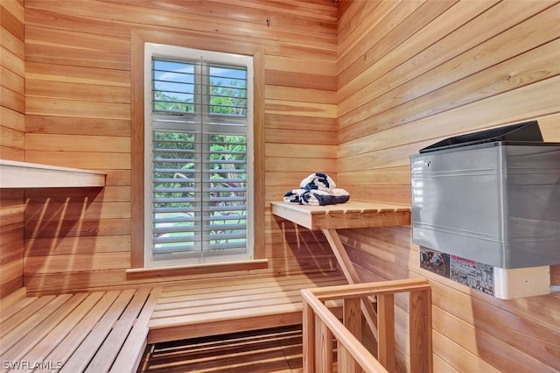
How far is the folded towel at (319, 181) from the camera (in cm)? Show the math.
Edges: (300, 182), (336, 184)
Actual size ≈ 21.8 cm
Apparent size = √((336 - 300)² + (184 - 182)²) = 36 px
Focal length ≈ 260 px
Depth = focal length · actual size / apparent size = 260 · 21.8 / 36 = 157.4 cm
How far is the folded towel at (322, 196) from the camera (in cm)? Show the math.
Edges: (300, 199), (350, 195)
Actual size ≈ 29.0 cm
Apparent size = √((350 - 300)² + (199 - 195)²) = 50 px
Depth = focal length · actual size / apparent size = 260 · 29.0 / 50 = 150.8 cm
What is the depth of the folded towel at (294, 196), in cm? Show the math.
Edges: (283, 201), (306, 190)
Actual size ≈ 16.3 cm
Apparent size = √((306 - 283)² + (201 - 190)²) = 25 px
Depth = focal length · actual size / apparent size = 260 · 16.3 / 25 = 169.5 cm
